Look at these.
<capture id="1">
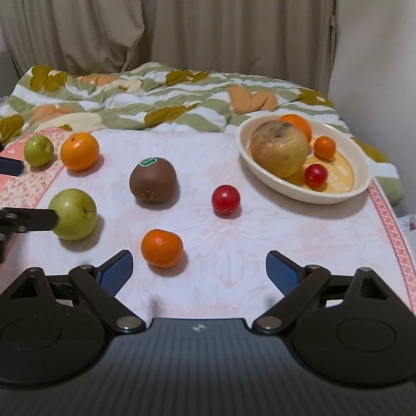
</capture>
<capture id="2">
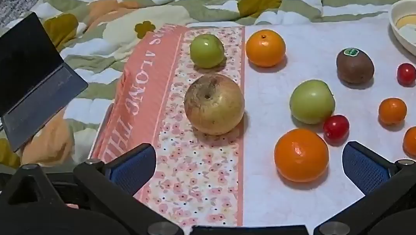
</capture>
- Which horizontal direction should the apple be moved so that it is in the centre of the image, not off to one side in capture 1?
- right
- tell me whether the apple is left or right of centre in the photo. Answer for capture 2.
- right
